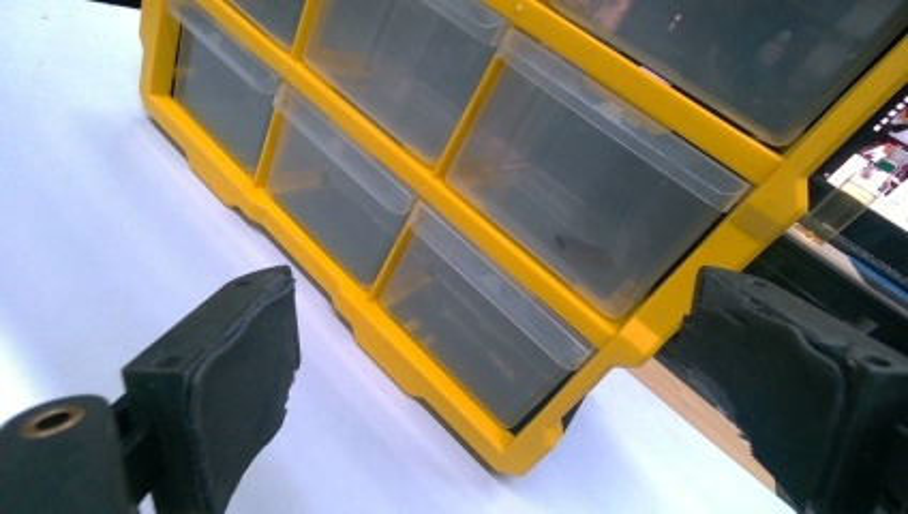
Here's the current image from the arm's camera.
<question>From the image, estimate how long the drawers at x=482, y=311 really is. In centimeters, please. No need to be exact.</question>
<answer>11</answer>
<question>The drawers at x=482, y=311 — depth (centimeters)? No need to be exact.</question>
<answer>25</answer>
